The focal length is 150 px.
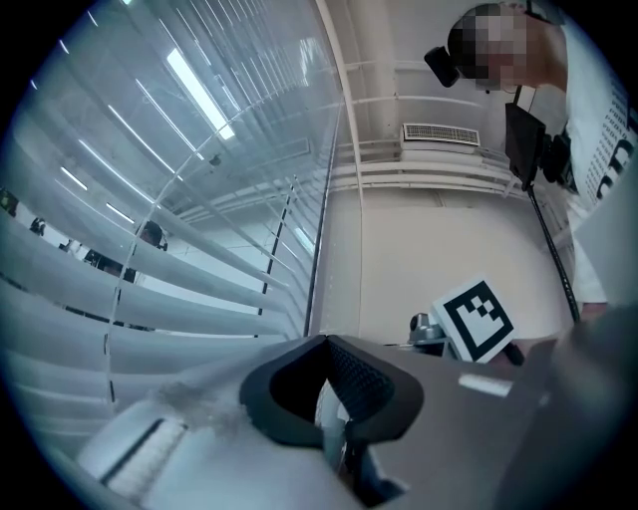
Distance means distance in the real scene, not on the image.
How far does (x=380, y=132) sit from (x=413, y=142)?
1.787ft

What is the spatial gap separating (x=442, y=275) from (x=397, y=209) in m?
0.95

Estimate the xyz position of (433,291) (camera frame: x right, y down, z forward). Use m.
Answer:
(1.161, 0.368, 1.325)

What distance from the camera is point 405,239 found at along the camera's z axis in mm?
1578

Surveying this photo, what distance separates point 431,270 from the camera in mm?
1403

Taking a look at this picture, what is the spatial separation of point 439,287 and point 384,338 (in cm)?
78.4

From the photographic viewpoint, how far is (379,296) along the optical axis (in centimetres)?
140.6

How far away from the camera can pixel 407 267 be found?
4.800 feet

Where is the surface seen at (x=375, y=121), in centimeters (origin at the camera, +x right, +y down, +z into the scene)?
(69.6, -172.7, 147.8)

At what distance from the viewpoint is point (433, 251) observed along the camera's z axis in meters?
1.47

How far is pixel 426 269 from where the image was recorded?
141.7 centimetres

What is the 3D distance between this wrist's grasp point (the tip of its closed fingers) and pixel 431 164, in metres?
2.06

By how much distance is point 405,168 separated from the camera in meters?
1.40

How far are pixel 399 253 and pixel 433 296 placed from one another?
57.7 centimetres

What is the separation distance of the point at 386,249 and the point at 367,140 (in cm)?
150.6

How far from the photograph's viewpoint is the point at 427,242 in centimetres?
152.2

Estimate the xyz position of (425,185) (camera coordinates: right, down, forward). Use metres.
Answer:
(1.270, -0.855, 1.521)

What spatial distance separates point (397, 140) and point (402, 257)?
142.3 centimetres

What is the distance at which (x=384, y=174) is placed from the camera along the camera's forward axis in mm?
1528

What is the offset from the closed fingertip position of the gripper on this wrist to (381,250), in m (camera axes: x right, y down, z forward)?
(0.653, -0.111, 1.464)
